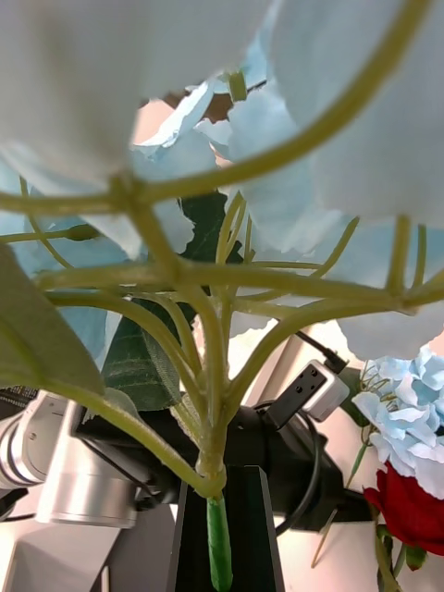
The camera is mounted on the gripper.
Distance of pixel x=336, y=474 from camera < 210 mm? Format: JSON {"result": false}
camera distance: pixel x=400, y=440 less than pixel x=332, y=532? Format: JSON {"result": true}
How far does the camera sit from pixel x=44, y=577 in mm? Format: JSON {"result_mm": 2414}
